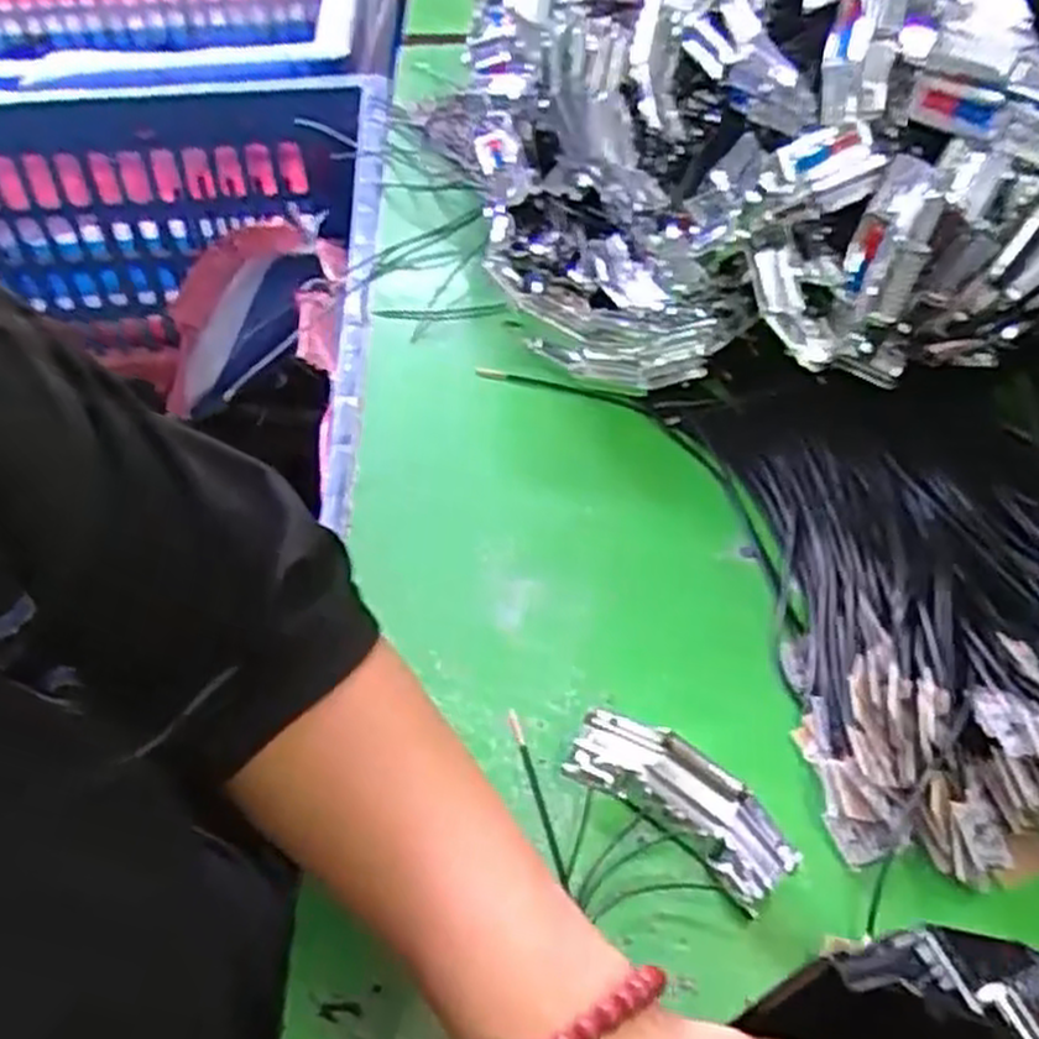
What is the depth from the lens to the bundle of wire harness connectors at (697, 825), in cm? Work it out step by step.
Edges: (586, 714), (793, 873)
True size across the view ≈ 10.9 cm
Size in pixels = √((793 − 586)² + (873 − 714)²) = 261 px
Focal length ≈ 960 px
Distance = focal length × true size / size in pixels = 960 × 10.9 / 261 = 40.1 cm
